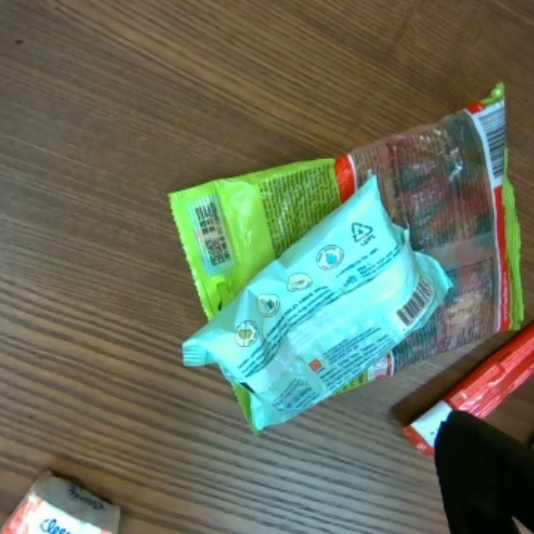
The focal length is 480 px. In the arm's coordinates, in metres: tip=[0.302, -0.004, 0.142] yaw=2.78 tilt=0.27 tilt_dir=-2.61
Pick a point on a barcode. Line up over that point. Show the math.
Barcode: at (209, 235)
Spot straight below the gripper: (146, 259)
Offset right in the picture ≈ 0.031 m
Offset up in the picture ≈ 0.013 m
Picture right, in the arm's axes = (cos(yaw), sin(yaw)) = (cos(2.78), sin(2.78)) = (-0.935, 0.354)
Picture up, in the arm's axes = (-sin(yaw), cos(yaw)) = (-0.354, -0.935)
Move = offset right × picture right + offset up × picture up = 0.031 × (-0.935, 0.354) + 0.013 × (-0.354, -0.935) = (-0.034, -0.001) m
Target = tip + move = (0.302, -0.004) + (-0.034, -0.001) = (0.268, -0.005) m
Distance to move = √((-0.034)² + (-0.001)²) = 0.034 m
Already lined up (within 0.02 m)? 0.034 ≥ 0.02, so no
